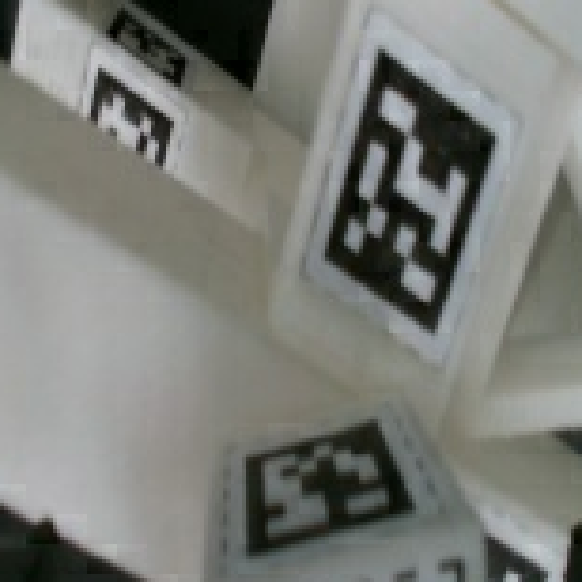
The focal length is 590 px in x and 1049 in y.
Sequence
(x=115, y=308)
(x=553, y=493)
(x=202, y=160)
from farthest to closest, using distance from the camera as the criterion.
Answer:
1. (x=202, y=160)
2. (x=553, y=493)
3. (x=115, y=308)

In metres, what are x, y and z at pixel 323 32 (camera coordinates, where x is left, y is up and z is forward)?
(-0.010, 0.044, 0.180)

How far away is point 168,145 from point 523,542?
99 mm

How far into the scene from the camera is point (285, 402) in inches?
3.74

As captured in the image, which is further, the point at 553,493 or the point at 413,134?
the point at 553,493

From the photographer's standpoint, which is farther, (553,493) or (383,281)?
(553,493)

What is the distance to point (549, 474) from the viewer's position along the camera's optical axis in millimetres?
120

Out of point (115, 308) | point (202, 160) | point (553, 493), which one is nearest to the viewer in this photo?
point (115, 308)

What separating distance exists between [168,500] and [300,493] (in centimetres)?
2.9

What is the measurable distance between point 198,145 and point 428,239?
0.261ft

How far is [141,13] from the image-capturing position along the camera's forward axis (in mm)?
172

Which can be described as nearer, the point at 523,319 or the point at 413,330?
the point at 413,330

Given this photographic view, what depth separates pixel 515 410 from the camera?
11.1 cm

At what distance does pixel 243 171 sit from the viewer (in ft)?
0.52

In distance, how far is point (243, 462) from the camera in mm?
87

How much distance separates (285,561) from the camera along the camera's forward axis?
6.7cm

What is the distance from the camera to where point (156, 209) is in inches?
4.00

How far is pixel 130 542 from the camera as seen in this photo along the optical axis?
98mm

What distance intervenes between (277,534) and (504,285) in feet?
0.18

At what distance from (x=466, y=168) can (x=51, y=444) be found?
0.07m

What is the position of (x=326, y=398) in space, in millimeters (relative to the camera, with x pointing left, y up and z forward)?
(-6, -10, 96)

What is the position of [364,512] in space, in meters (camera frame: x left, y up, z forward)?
(-0.009, -0.015, 0.072)
